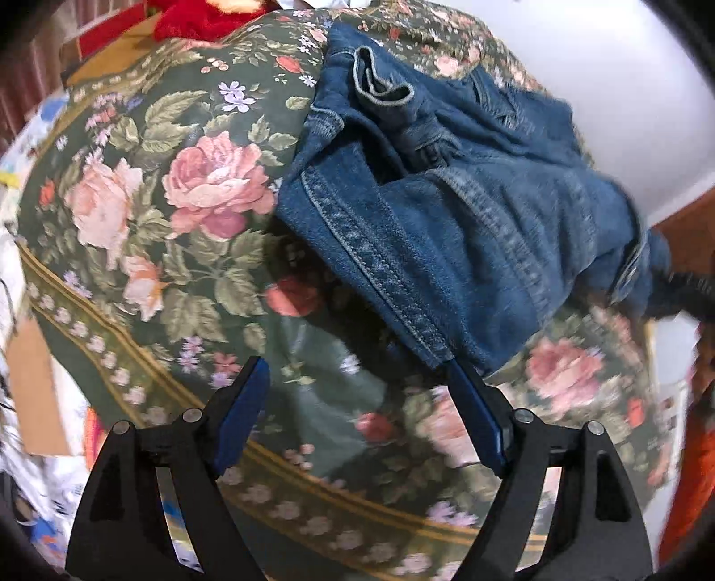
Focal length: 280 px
Query: For this image, determine the depth of the surface at <147, 406>. (in centimeters)
Result: 11.0
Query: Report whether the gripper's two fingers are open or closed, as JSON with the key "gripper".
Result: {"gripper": "open"}
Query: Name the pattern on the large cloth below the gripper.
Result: pink roses and green leaves
Query: Work out how far the surface at <489, 482> is from the dark green floral bedspread located at <178, 223>. (in centimeters)
Result: 21.8
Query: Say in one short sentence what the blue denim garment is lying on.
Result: The denim garment is lying on a dark green cloth.
